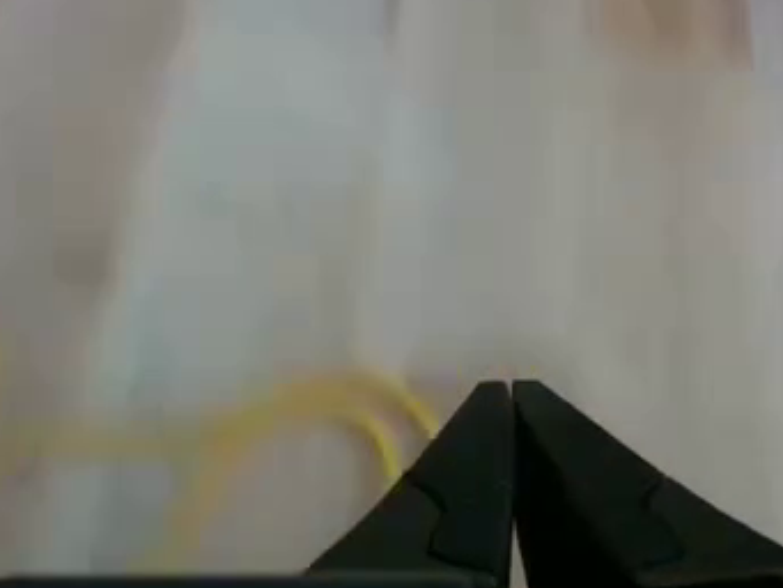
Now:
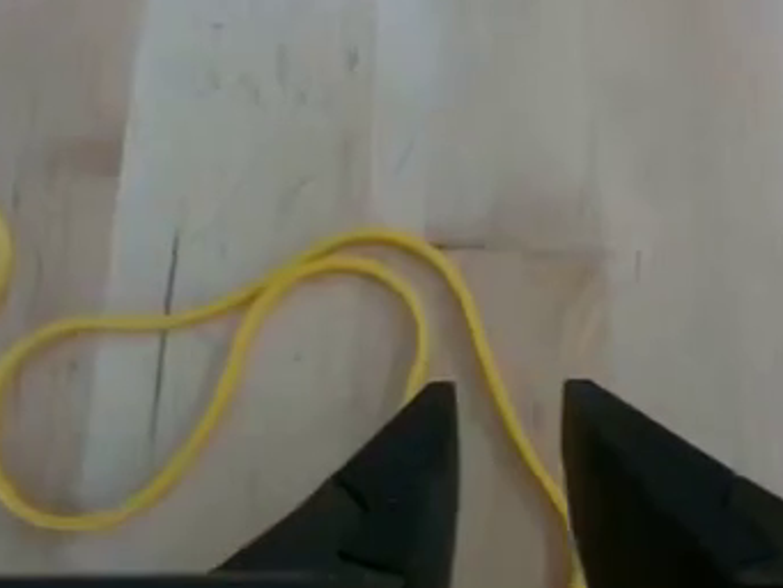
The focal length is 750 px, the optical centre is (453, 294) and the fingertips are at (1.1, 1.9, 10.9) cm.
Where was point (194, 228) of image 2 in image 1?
[175, 350]
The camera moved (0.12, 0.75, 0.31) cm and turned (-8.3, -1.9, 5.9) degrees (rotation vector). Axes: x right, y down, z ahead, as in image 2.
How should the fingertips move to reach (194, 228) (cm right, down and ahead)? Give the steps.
In image 1: (175, 350)
Lens distortion: small
Corrected for the turn = (175, 350) rotated by (8.3, 1.9, -5.9) degrees = (205, 268)
Parallax in y = 268 − 228 = 40 px
Pixels from centre = 268 − 294 = -26 px
Depth = (focal length × move down − pixels from centre × move ahead) / parallax = (750 × 0.75 − (-26) × 0.31) / 40 = (562.5 − (-8.06)) / 40 = 570.56 / 40 = 14.3 cm
Right of the camera = (x − centre x) × depth / focal length = (194 − 453) × 14.3 / 750 = -4.9 cm
Down from the camera = (y − centre y) × depth / focal length = (228 − 294) × 14.3 / 750 = -1.3 cm
Offset = (right, down, depth) − fingertips = (-4.9, -1.3, 14.3) − (1.1, 1.9, 10.9) = (-6.0, -3.2, 3.4) cm
Would closing now pinch that exact spot? no
